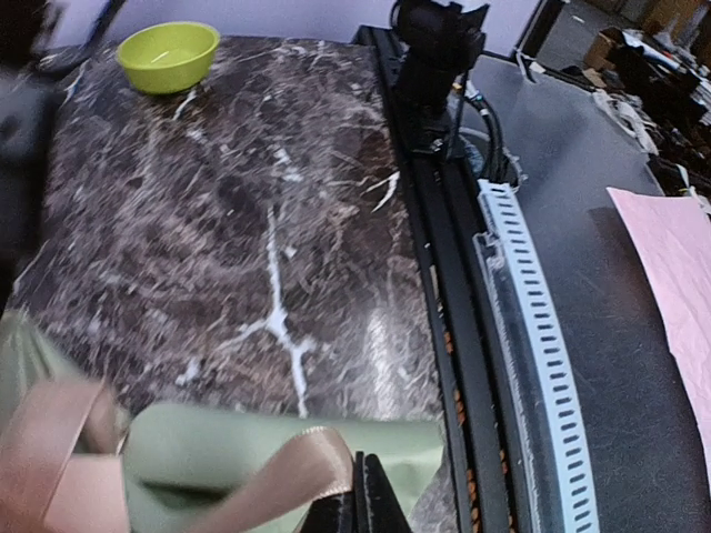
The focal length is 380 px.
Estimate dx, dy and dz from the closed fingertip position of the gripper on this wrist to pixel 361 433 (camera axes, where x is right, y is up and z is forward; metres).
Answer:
(0.005, -0.029, 0.086)

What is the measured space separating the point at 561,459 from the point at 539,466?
0.02 metres

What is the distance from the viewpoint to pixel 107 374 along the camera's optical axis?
0.21m

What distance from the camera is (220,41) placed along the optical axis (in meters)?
0.43

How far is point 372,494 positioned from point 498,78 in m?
0.61

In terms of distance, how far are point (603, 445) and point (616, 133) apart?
21.60 inches

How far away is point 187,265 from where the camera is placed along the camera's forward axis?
265mm

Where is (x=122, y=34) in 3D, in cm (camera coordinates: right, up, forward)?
(-35.6, 37.1, 45.6)

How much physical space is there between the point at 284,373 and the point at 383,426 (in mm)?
82

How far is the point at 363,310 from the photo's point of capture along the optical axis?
0.27 metres

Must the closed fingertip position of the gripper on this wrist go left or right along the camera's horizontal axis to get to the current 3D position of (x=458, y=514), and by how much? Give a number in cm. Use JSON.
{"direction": "right", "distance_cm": 7.2}

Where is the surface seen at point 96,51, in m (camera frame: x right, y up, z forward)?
(-0.348, 0.301, 0.392)

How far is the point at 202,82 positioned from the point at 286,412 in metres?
0.36

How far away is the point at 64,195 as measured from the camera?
272mm

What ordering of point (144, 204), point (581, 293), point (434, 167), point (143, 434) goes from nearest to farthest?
point (143, 434) < point (144, 204) < point (581, 293) < point (434, 167)

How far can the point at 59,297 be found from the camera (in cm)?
22.9

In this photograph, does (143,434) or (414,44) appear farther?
(414,44)

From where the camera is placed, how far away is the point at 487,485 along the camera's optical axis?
22.1 centimetres

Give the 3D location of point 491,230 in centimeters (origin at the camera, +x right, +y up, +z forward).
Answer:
(13.5, 3.5, 33.4)

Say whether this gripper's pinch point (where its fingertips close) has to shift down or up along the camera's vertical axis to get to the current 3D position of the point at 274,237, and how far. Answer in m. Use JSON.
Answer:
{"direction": "up", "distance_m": 0.078}

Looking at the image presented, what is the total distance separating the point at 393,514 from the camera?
0.06m

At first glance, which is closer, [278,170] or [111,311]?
[111,311]

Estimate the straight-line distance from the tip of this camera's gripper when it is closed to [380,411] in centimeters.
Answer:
15.3

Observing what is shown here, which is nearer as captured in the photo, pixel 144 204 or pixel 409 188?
pixel 144 204

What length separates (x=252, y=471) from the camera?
0.518 ft

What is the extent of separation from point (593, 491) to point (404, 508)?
0.18m

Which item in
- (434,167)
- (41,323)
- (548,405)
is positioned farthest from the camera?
(434,167)
